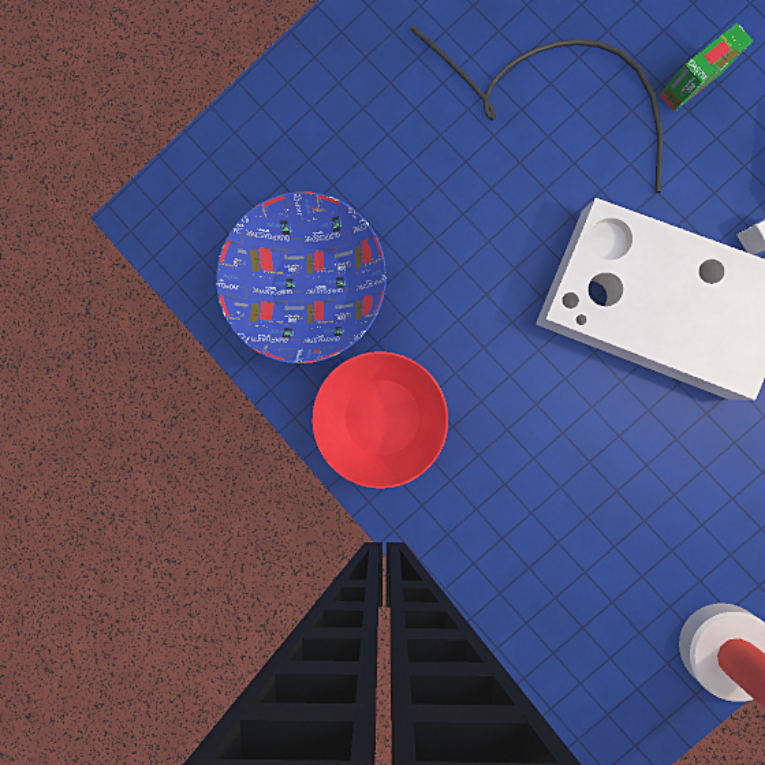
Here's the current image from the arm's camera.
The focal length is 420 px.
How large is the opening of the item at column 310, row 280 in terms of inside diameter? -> 0.17 meters
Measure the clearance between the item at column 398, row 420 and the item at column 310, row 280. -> 0.01 meters
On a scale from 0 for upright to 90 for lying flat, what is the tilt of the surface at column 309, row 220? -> 48 degrees
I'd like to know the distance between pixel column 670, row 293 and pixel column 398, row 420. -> 0.30 meters
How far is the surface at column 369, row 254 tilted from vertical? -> 44 degrees
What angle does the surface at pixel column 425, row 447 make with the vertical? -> 35 degrees
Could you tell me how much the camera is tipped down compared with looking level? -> 86 degrees
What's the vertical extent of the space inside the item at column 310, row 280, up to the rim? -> 0.04 meters
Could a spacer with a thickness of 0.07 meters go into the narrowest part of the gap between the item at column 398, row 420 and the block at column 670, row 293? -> yes
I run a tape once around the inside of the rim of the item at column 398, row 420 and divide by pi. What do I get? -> 0.13 meters
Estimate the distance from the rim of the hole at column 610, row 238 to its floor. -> 0.01 meters
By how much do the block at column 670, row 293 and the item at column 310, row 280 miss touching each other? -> 0.17 meters
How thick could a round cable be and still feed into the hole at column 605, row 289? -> 0.03 meters
